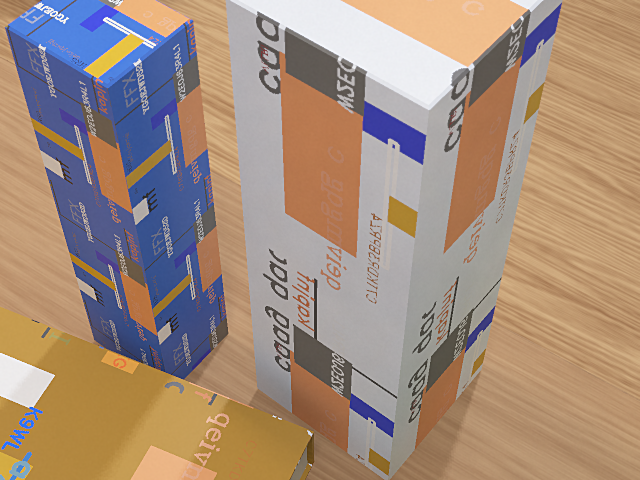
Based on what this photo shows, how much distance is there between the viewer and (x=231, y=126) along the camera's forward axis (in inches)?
67.30

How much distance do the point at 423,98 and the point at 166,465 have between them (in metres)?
0.207

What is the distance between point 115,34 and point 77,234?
10.4 cm

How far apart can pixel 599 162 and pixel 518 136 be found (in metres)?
1.353

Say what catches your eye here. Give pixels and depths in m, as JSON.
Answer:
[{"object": "box", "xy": [128, 171], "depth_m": 0.372}]

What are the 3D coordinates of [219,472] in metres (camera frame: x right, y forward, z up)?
(-0.038, 0.432, -0.089)

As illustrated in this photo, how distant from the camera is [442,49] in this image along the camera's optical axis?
0.991ft

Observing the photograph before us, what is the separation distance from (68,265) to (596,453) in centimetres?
25.1

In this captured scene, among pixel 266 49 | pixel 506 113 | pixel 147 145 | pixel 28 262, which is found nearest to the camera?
pixel 266 49

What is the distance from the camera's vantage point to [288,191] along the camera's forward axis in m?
0.362

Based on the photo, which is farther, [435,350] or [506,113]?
[435,350]

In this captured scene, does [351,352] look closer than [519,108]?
No

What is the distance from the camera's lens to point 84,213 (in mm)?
414

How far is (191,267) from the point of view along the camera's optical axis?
1.449 ft

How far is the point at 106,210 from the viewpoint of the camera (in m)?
0.399

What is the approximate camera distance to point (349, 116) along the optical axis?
12.35 inches

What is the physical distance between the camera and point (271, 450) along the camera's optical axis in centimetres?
43.8

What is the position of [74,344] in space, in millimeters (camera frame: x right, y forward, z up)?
(-102, 468, -43)
